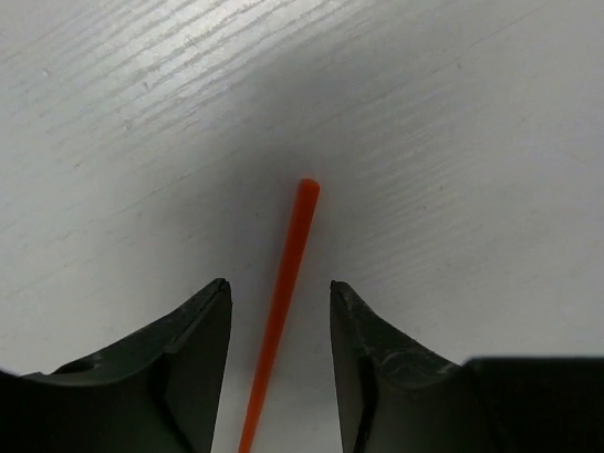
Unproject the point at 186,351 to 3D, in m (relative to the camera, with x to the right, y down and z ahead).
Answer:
(-0.025, 0.027, 0.094)

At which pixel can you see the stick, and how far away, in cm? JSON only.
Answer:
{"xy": [281, 304], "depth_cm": 16.9}

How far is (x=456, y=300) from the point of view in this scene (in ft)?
0.571

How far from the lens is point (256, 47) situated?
137mm

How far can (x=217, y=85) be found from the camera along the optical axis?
0.459 feet

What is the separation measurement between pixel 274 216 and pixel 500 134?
0.083 metres

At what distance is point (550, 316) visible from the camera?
179 millimetres

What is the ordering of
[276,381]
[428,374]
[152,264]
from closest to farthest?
1. [428,374]
2. [152,264]
3. [276,381]

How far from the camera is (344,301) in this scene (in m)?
0.120

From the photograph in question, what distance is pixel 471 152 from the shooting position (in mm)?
153

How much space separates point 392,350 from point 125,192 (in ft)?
0.357

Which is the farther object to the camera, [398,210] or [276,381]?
[276,381]

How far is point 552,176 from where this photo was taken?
0.158m

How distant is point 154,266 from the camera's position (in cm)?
16.1

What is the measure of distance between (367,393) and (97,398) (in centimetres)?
4.7

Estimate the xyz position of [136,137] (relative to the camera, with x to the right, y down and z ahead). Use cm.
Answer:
(-5.5, -2.9, 14.4)

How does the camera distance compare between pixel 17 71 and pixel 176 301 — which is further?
pixel 176 301

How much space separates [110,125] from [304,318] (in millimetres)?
100
